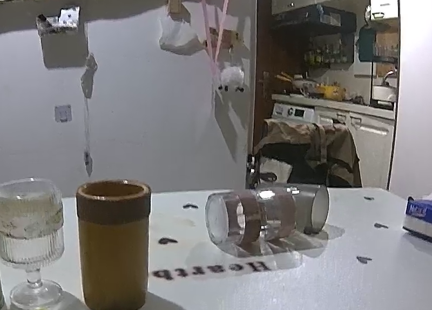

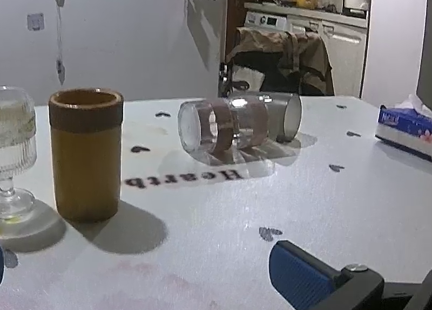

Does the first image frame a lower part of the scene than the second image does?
no
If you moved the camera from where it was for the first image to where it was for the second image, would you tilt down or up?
down
